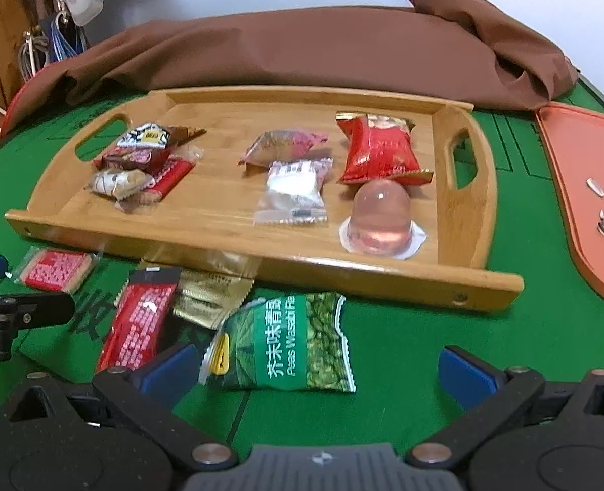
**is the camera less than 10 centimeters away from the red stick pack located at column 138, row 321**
no

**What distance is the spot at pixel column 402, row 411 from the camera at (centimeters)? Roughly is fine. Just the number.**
15

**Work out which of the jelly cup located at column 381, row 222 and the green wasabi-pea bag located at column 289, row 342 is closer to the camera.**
green wasabi-pea bag

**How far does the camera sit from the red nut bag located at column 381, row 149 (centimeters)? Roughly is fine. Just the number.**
24

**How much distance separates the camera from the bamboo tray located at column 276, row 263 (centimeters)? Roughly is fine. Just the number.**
19

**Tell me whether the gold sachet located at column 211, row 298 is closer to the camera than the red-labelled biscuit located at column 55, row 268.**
yes

